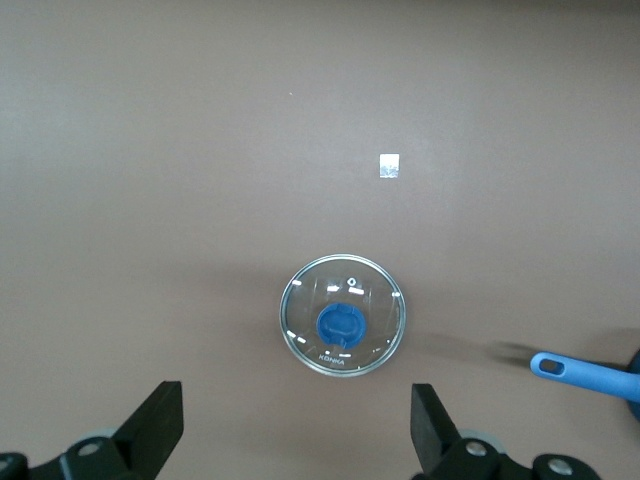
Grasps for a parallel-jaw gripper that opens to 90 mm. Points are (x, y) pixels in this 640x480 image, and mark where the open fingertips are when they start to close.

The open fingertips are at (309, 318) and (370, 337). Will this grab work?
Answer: Yes

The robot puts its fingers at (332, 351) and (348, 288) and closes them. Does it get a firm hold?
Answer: Yes

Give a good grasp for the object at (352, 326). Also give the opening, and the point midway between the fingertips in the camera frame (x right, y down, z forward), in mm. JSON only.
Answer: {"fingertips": [[310, 319], [371, 322]], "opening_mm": 82, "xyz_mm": [24, 103, 520]}

